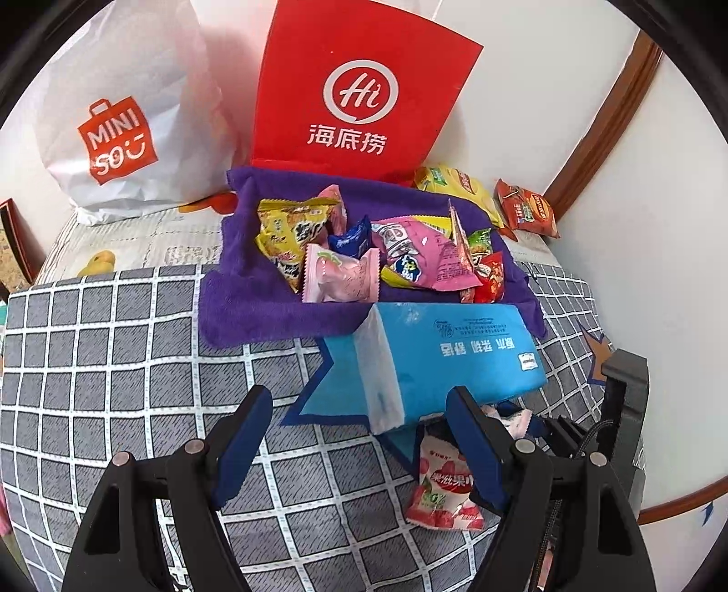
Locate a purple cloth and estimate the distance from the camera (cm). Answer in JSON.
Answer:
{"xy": [254, 309], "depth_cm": 18.7}

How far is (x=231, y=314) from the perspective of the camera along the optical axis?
18.1cm

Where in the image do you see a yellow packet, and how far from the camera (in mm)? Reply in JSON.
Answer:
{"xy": [460, 191], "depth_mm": 407}

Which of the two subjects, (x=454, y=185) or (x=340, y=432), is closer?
(x=340, y=432)

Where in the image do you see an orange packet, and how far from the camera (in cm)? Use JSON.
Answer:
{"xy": [528, 213], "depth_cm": 48.6}

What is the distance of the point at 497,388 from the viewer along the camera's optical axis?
0.607ft

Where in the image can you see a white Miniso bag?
(122, 114)

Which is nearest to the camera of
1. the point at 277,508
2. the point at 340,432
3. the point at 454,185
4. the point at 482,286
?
the point at 277,508

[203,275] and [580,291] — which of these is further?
[580,291]

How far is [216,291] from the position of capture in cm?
17.7

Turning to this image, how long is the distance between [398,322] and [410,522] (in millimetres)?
150

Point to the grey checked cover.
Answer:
[113, 364]

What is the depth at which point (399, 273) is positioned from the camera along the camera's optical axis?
0.264 m

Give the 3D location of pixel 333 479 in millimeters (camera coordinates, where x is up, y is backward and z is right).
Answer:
(-112, -170, -17)

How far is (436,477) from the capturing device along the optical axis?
0.178 m

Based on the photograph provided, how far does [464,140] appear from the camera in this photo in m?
0.418

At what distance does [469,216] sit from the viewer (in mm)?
382

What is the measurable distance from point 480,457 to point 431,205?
377 mm

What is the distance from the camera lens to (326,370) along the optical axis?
217mm

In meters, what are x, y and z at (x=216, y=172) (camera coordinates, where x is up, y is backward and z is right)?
(0.174, -0.273, -0.171)

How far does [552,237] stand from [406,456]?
0.711 m

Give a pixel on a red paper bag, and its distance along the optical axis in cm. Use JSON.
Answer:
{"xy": [359, 94], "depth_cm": 24.0}

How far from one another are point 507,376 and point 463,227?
265 millimetres
